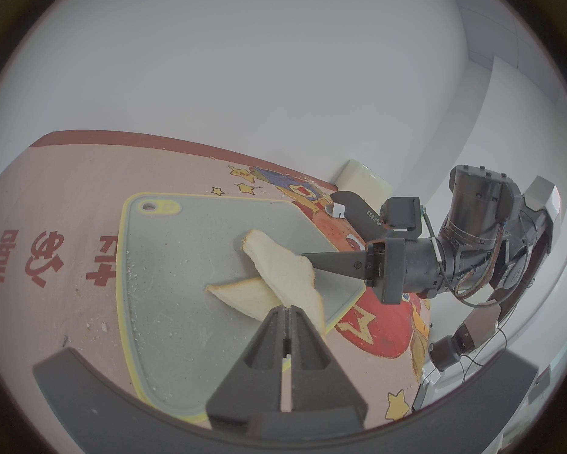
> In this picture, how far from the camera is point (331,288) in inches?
6.7 inches from the camera.
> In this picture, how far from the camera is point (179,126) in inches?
11.8 inches from the camera.
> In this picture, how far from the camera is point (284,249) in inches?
5.6 inches from the camera.
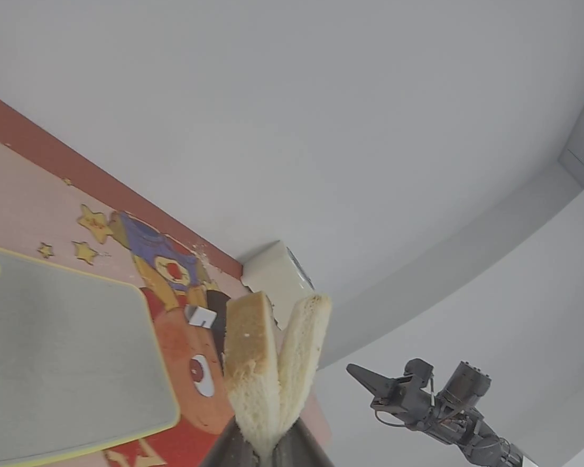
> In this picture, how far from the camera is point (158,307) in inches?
15.0 inches from the camera.
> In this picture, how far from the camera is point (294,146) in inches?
26.2 inches from the camera.
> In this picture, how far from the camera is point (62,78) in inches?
12.4 inches from the camera.
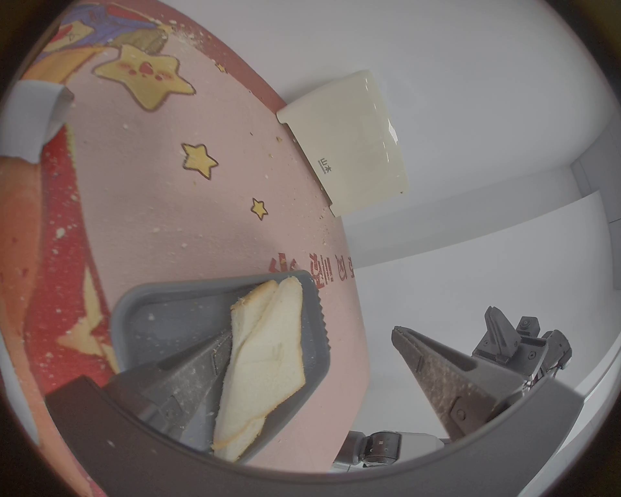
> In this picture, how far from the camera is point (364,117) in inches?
8.9 inches from the camera.
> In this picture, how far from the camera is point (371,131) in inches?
9.4 inches from the camera.
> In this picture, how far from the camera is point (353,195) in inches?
13.1 inches from the camera.
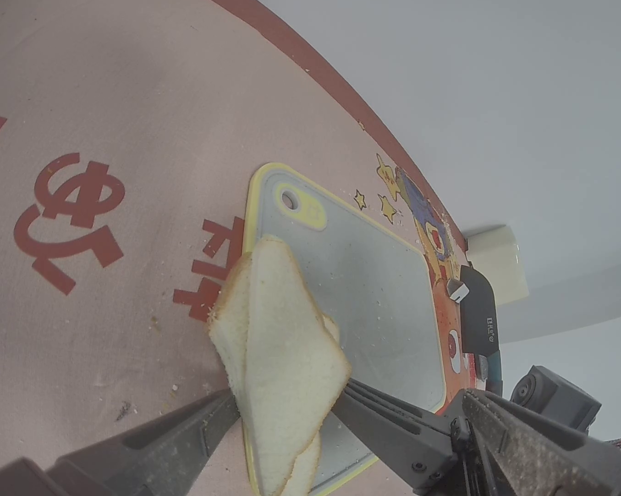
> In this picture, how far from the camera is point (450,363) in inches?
11.0 inches from the camera.
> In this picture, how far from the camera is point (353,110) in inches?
12.4 inches from the camera.
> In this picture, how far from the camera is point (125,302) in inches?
3.1 inches from the camera.
